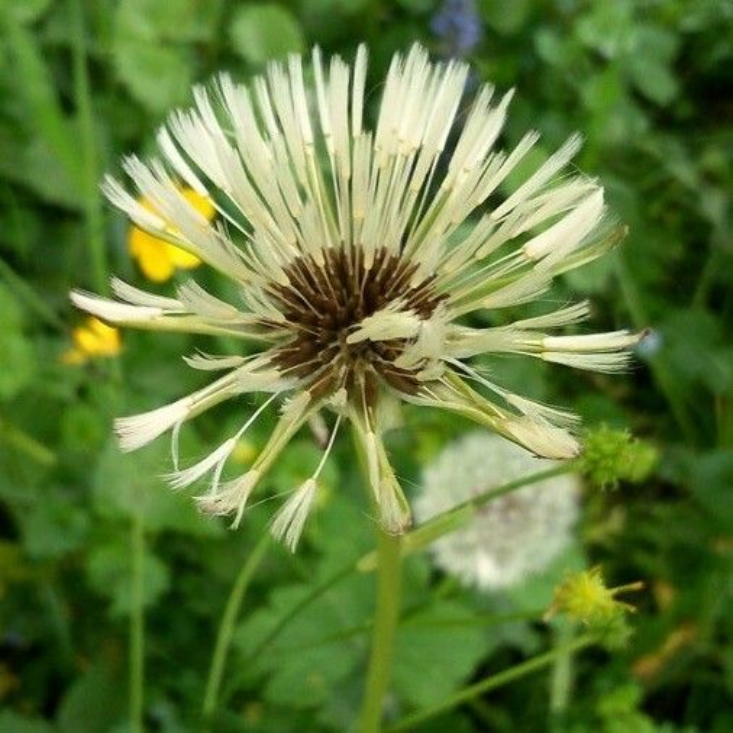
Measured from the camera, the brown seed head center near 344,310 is 6 in away.
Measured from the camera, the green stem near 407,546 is 7 in away.
